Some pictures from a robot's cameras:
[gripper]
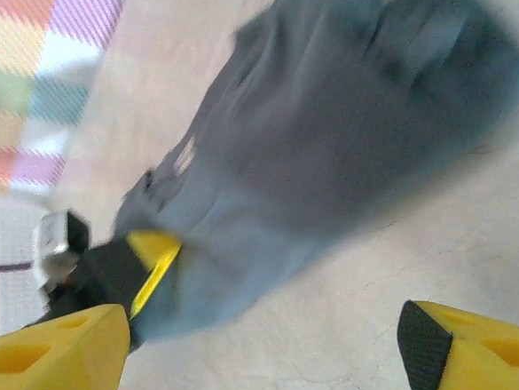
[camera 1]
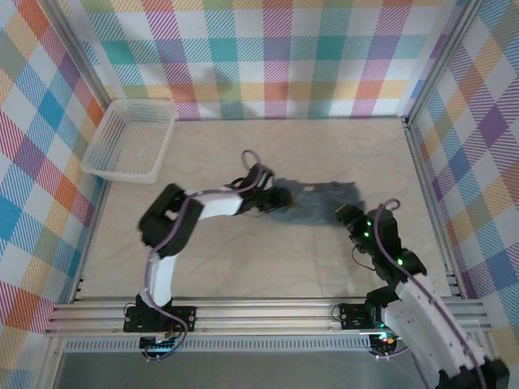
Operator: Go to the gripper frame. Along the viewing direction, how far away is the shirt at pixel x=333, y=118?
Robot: 196 millimeters.
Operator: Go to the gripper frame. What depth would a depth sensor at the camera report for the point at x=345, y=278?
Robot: 213 millimeters.
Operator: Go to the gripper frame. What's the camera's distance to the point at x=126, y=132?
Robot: 453 millimeters.
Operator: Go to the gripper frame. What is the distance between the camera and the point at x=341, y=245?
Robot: 215 millimeters.
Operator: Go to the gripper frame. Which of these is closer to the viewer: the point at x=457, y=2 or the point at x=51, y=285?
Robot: The point at x=457, y=2.
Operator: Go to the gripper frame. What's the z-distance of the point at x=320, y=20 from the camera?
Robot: 200 millimeters.
